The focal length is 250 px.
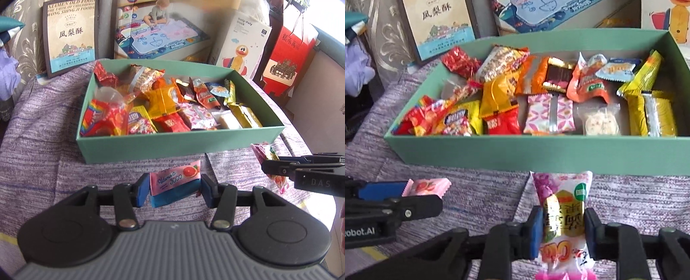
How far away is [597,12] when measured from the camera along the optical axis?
0.427m

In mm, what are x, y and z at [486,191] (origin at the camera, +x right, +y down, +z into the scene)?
(-34, 56, 264)

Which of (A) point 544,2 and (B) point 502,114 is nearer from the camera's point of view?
(B) point 502,114

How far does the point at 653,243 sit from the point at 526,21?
511 millimetres

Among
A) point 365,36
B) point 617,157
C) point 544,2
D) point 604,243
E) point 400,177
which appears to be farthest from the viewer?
point 365,36

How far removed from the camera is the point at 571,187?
0.468 feet

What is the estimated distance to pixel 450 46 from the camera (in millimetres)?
551

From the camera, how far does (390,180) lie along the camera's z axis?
0.322m

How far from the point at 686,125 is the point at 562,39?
0.239 metres

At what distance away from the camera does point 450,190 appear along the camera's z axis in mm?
281

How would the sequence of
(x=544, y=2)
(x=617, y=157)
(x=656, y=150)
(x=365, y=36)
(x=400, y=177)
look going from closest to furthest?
1. (x=656, y=150)
2. (x=617, y=157)
3. (x=400, y=177)
4. (x=544, y=2)
5. (x=365, y=36)

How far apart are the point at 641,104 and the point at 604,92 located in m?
0.056

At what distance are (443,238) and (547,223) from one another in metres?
0.065

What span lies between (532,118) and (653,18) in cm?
27.2

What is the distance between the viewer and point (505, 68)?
1.208ft

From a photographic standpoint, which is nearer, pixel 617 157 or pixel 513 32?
pixel 617 157

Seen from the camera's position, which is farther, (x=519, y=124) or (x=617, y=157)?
(x=519, y=124)

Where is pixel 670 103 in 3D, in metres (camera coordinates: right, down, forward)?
(0.176, -0.046, 0.248)

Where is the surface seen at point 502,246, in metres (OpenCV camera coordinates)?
(-0.006, 0.034, 0.076)

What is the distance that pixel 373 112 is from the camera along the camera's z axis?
46.0cm

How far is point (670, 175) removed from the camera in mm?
212

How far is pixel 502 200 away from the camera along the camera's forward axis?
0.252 metres

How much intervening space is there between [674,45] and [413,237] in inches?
16.66
